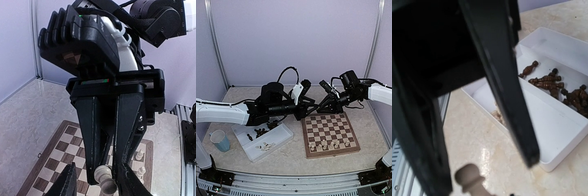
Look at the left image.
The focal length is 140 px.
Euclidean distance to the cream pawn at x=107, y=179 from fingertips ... 12 millimetres
